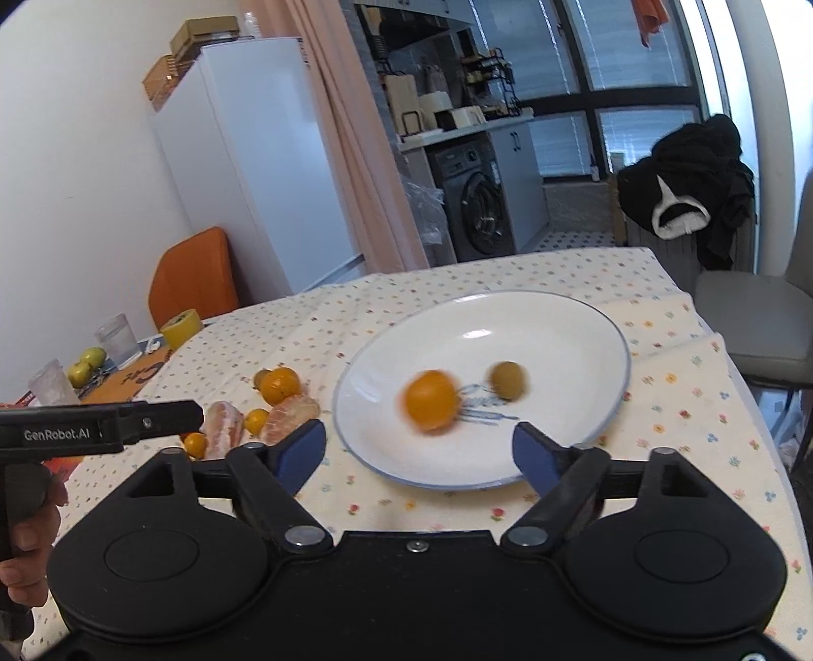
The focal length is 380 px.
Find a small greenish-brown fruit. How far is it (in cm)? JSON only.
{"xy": [508, 380], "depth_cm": 25.9}
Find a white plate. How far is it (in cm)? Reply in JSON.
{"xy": [559, 326], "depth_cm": 29.0}
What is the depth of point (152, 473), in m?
0.070
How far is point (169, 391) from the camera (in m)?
0.436
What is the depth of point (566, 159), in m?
2.401
